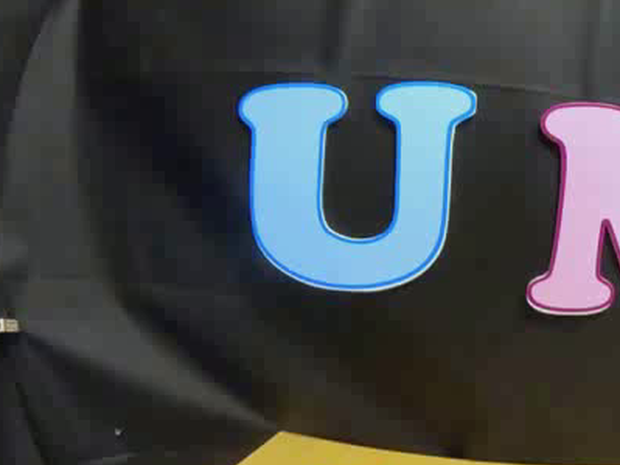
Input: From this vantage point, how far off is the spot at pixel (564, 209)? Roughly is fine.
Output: I'd say 23 in.
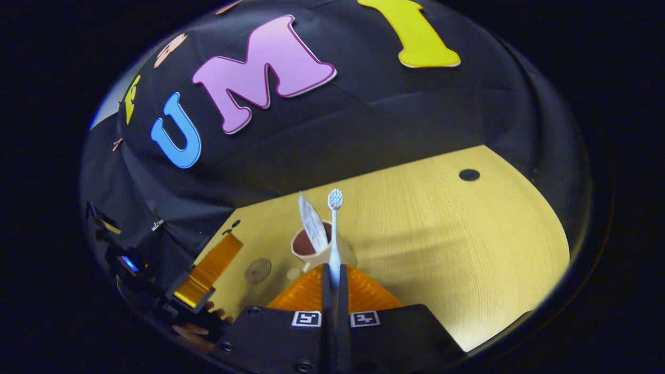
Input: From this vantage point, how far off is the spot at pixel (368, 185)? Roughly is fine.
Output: I'd say 19 in.
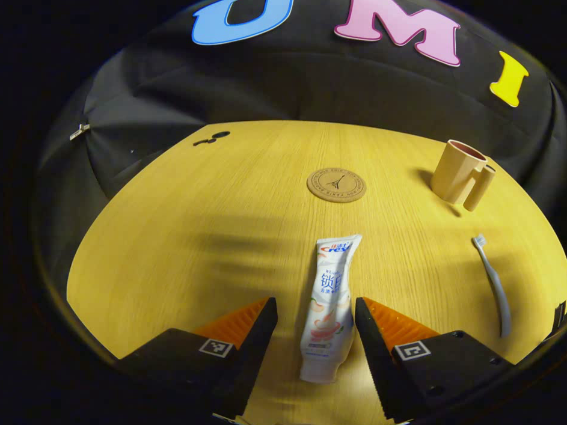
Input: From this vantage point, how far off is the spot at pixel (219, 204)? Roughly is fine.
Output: I'd say 10 in.
